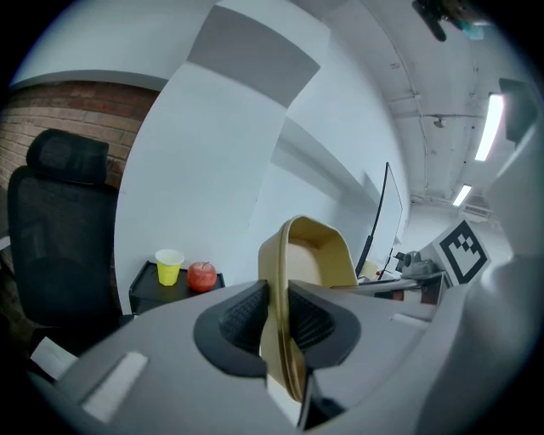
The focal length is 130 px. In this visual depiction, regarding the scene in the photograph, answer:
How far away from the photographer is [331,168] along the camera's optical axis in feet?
2.493

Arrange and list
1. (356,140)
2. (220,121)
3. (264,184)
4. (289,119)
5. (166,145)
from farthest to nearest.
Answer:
(356,140) > (264,184) > (289,119) > (220,121) > (166,145)

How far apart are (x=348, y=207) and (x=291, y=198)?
0.657 m

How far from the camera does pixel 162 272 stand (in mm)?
241

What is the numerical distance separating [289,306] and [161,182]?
1.325 ft

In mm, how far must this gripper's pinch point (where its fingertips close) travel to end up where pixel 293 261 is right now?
41

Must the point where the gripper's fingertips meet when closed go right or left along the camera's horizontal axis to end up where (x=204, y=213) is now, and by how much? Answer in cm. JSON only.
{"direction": "left", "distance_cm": 20.8}

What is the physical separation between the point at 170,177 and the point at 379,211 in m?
1.103

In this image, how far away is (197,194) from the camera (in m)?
0.332

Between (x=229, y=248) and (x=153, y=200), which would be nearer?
(x=153, y=200)

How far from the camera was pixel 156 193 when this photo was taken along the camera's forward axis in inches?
10.95

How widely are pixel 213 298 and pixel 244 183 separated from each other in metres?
0.361

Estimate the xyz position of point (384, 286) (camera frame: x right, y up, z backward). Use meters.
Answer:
(0.115, -0.072, -0.097)

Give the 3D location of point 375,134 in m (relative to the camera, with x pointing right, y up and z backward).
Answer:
(0.988, 0.794, -0.910)

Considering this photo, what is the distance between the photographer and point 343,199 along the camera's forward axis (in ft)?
3.222

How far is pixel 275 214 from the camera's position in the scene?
695mm

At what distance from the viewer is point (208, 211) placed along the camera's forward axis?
0.355 meters

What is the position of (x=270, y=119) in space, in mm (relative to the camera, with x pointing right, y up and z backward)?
(-6, 344, -387)

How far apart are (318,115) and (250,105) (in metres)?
0.367

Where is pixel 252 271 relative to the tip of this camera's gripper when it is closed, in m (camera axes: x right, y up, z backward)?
(-0.124, -0.257, -0.581)

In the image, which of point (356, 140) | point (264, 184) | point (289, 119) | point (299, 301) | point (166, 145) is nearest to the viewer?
point (299, 301)

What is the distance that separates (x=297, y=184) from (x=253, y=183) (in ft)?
1.270

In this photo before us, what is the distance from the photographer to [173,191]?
11.80 inches

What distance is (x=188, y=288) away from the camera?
28.0 centimetres

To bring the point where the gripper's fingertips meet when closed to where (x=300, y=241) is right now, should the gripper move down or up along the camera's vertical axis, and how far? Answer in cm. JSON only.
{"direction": "up", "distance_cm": 2.2}

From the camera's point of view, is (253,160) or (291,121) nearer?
(253,160)
